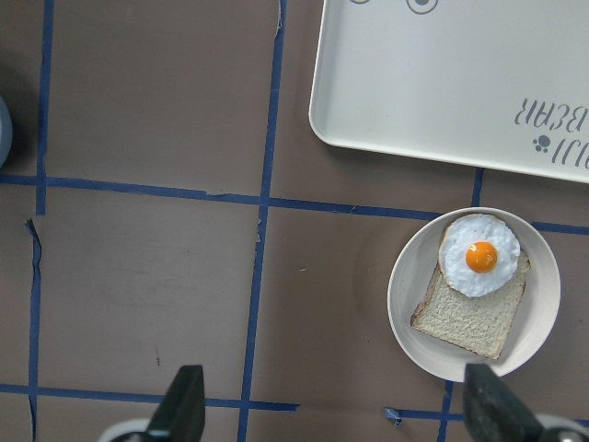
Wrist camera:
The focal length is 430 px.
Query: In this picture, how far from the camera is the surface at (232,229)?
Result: about 47.4cm
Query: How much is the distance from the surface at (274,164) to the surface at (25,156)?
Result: about 26.5cm
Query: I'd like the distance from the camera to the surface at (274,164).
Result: about 47.0cm
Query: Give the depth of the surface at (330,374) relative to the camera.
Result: about 49.8cm
